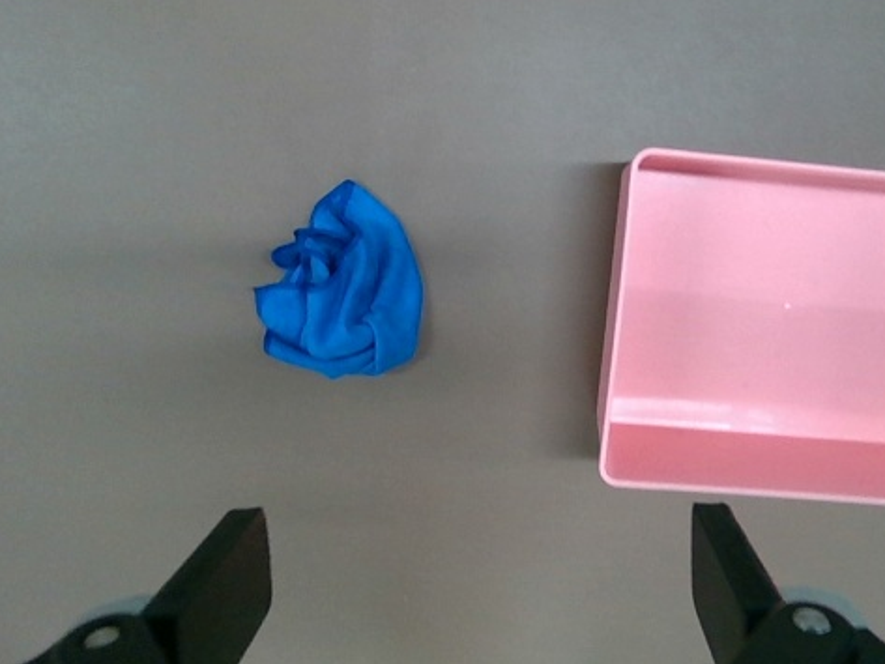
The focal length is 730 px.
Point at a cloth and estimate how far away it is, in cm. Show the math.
Position in the image: (343, 313)
Endpoints: (290, 361), (405, 236)
Size in pixels = sqrt((405 - 290)**2 + (361 - 236)**2) = 170 px
Real size ~ 13.6 cm
Depth = focal length * real size / size in pixels = 730 * 13.6 / 170 = 58.4 cm
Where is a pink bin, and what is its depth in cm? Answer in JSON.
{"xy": [829, 332], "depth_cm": 61.3}
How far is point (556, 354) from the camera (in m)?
0.61
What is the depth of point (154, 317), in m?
0.60
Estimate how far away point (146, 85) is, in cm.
57.5
